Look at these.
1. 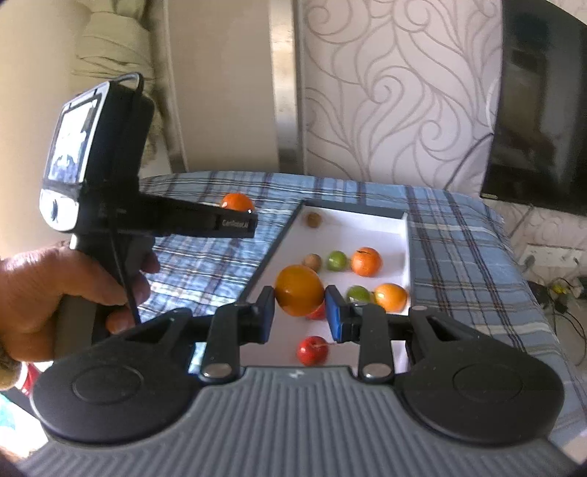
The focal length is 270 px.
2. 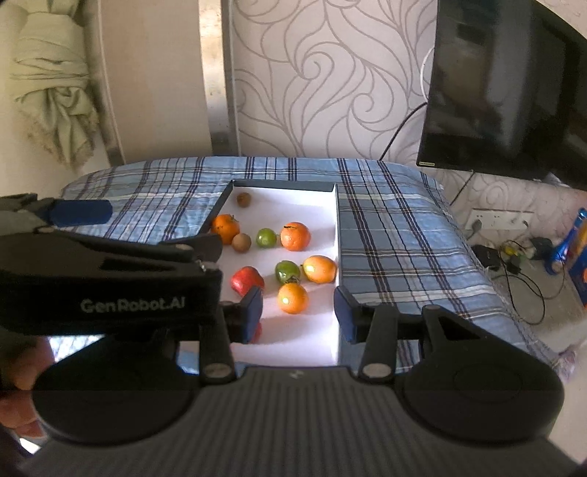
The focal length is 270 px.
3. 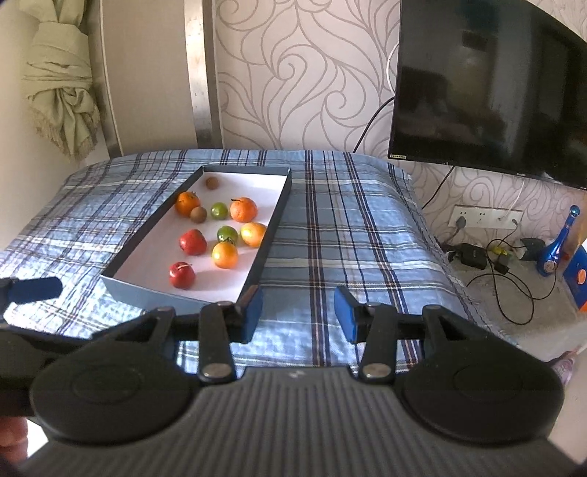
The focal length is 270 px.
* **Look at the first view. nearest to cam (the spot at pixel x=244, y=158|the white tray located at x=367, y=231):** The white tray located at x=367, y=231
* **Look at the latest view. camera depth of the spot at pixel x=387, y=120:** 664 millimetres
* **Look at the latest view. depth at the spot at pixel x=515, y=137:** 555 millimetres
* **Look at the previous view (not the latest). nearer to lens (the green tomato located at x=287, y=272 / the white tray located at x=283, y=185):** The green tomato
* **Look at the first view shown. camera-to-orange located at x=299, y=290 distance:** 134 millimetres
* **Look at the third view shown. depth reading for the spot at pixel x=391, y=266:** 321 millimetres
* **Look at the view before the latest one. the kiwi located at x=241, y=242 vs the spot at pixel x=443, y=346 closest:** The spot at pixel x=443, y=346
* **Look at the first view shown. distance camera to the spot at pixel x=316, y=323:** 278 millimetres
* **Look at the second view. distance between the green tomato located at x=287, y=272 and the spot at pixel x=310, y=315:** 53 millimetres
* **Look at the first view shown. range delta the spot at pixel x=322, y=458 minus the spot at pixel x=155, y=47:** -492 millimetres
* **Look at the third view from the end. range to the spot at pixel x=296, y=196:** 524 millimetres
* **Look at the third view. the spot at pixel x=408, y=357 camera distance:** 217 millimetres
